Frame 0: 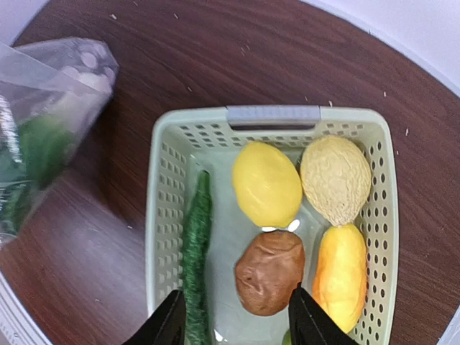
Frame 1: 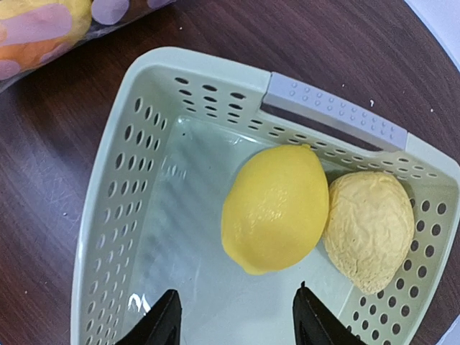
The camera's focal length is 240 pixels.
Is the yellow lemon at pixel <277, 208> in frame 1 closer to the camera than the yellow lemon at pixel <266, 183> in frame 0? Yes
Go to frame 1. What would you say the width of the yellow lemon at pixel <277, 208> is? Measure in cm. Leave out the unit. 6.4
